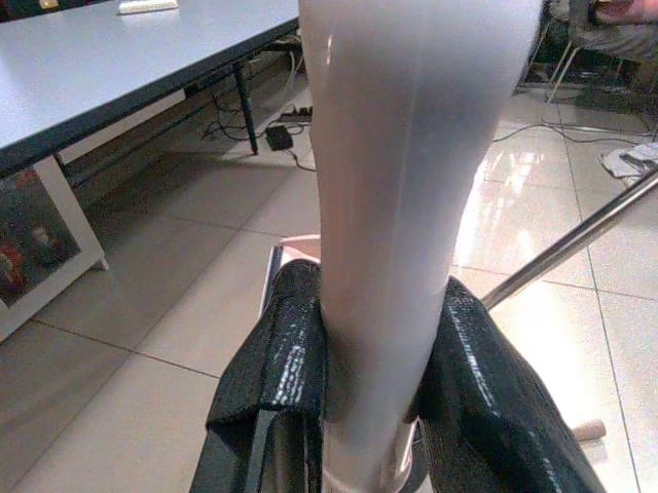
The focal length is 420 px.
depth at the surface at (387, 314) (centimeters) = 6.1
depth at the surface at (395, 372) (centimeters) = 6.8
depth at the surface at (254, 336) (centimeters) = 6.9
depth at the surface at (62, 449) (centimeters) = 82.1
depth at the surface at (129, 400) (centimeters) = 88.6
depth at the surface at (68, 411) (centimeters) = 87.8
